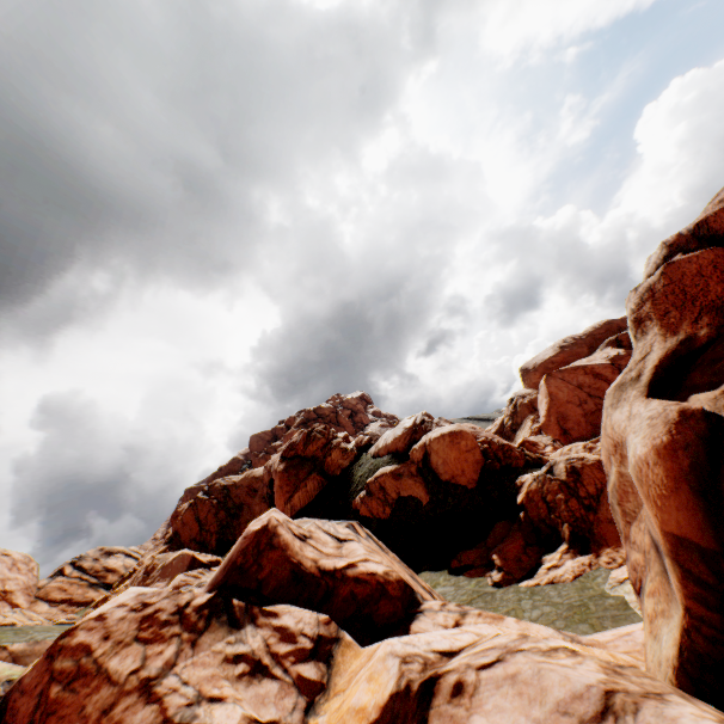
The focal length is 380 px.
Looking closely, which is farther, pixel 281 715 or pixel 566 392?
pixel 566 392

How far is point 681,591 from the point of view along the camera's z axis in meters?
6.67

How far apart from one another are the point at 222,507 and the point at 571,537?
176ft

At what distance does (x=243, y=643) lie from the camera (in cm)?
960

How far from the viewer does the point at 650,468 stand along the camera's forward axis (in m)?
7.30

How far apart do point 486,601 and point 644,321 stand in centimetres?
1711

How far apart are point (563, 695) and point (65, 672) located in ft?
33.8

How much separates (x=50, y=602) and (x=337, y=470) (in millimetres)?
58304

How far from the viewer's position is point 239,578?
12.6 m

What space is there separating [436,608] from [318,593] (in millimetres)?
4433

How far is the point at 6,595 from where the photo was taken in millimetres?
60596

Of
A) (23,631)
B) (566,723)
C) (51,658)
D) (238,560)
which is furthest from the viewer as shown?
(23,631)

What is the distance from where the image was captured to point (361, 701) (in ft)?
24.1

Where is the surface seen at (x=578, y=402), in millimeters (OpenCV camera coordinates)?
(32034, 6040, 57100)

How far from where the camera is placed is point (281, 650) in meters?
9.61

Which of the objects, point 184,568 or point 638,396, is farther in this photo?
point 184,568

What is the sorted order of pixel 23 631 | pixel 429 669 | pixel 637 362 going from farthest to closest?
pixel 23 631 > pixel 637 362 > pixel 429 669

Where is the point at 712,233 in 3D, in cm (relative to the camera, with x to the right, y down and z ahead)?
(1151, -419, 1268)

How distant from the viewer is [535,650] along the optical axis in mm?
6774

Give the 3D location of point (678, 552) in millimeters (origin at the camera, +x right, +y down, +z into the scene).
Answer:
(5442, 3300, 6703)

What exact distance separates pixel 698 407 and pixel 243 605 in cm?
1188

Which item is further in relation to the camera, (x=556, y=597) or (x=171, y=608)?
(x=556, y=597)

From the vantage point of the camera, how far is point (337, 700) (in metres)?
8.23
